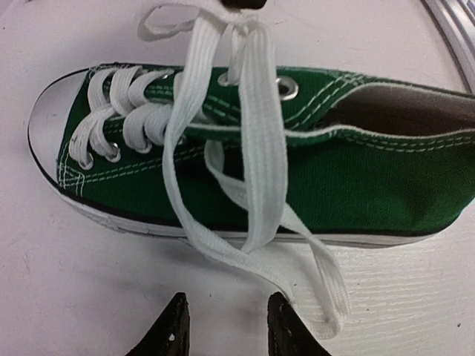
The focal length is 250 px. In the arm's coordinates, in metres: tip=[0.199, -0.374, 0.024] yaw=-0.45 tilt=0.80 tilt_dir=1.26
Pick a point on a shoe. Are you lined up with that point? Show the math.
Shoe: at (345, 157)
Where the gripper would land if lowered straight down: (238, 294)
Gap right in the image ≈ 0.044 m
Gap up in the image ≈ 0.050 m
Image right, in the arm's axes = (cos(yaw), sin(yaw)) = (cos(-0.45), sin(-0.45)) = (0.900, -0.435)
Image up, in the arm's axes = (-sin(yaw), cos(yaw)) = (0.435, 0.900)
Move = gap right · image right + gap up · image up = 0.044 · (0.900, -0.435) + 0.050 · (0.435, 0.900) = (0.061, 0.026) m
Target = tip + move = (0.199, -0.374) + (0.061, 0.026) = (0.260, -0.348) m
Distance to move = √(0.061² + 0.026²) = 0.066 m
Lined up (within 0.02 m)? 0.066 ≥ 0.02, so no
